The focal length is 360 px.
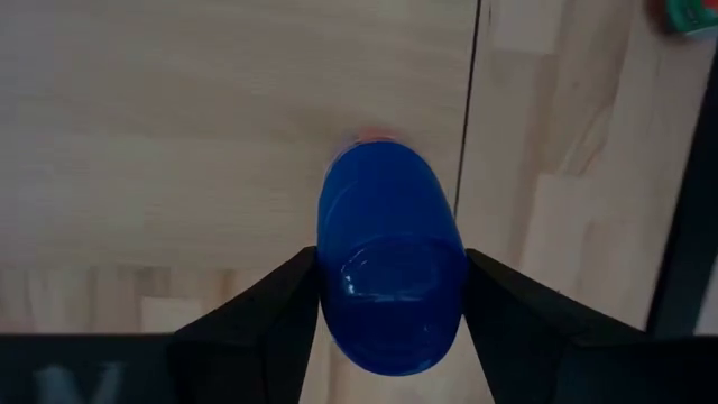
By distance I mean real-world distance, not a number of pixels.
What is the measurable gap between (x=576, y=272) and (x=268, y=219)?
0.769 ft

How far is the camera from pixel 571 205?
265mm

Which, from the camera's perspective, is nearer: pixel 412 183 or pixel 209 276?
pixel 412 183

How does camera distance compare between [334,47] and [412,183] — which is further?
[334,47]

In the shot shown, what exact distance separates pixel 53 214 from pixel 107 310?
3.68 inches

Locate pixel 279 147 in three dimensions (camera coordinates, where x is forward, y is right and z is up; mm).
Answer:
(192, -43, 30)

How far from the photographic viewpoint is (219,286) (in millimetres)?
255

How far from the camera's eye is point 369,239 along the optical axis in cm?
8.9

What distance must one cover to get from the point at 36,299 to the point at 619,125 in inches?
16.59

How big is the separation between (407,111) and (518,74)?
99 millimetres

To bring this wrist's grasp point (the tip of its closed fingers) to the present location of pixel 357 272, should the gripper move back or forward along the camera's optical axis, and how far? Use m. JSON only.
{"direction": "back", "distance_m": 0.020}

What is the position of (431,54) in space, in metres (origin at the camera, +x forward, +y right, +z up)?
(0.187, 0.036, 0.078)

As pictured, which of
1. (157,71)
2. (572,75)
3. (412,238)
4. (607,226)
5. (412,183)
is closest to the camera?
(412,238)

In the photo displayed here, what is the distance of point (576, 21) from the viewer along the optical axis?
23.4cm

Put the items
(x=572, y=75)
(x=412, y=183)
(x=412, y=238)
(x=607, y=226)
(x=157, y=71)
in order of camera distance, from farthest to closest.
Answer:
(x=607, y=226) > (x=572, y=75) > (x=157, y=71) > (x=412, y=183) > (x=412, y=238)

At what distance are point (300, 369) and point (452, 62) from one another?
0.545ft

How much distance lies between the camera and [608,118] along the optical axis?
0.825ft

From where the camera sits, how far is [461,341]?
284 millimetres

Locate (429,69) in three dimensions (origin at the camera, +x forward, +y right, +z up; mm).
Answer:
(189, 35, 71)

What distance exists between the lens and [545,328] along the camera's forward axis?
0.214 feet

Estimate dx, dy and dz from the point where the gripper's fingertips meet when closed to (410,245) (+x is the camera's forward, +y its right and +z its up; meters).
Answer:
(-0.020, 0.002, 0.009)

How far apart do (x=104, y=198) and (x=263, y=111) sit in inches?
3.77

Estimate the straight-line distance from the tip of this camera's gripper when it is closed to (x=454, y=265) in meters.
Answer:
0.022

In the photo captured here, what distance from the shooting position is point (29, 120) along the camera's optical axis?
17.8 cm

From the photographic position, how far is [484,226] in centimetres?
26.2

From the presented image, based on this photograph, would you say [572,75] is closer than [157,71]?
No

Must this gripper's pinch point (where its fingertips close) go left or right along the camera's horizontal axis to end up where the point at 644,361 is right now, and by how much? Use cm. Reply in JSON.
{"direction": "right", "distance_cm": 2.6}
